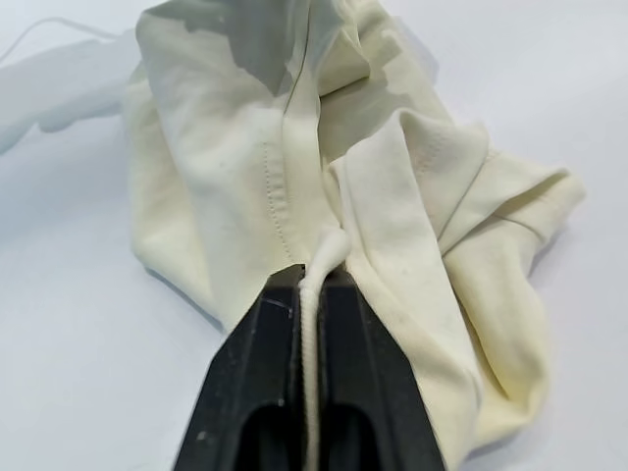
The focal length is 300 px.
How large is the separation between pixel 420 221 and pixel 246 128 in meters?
0.08

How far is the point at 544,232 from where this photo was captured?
0.368 feet

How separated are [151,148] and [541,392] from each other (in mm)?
186

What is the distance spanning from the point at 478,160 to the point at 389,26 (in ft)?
0.33

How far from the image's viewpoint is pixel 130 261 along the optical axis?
14.8cm

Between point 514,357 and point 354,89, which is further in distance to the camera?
point 354,89

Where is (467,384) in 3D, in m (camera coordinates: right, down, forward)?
(0.042, 0.036, 0.082)

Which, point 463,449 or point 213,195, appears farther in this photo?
point 213,195

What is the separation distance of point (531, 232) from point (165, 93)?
0.530ft

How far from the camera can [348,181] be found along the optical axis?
4.29 inches

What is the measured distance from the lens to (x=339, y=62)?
14.6 centimetres

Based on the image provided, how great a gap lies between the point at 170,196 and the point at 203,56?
6.6cm

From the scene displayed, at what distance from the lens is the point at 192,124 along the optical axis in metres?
0.12

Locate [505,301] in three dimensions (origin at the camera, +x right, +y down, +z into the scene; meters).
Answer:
(0.065, 0.017, 0.101)

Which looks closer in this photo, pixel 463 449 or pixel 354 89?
pixel 463 449

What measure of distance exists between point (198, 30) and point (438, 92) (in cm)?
12.9

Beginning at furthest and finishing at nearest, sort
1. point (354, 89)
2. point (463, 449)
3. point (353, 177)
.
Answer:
point (354, 89), point (353, 177), point (463, 449)

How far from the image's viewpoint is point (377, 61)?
0.16 m

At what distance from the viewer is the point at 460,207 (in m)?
0.11

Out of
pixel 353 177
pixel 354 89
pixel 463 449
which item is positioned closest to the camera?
pixel 463 449

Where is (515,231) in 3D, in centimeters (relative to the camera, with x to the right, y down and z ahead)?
(7.5, -0.8, 11.1)

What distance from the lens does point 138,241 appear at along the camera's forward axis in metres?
0.13

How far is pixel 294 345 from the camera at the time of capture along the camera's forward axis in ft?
0.20
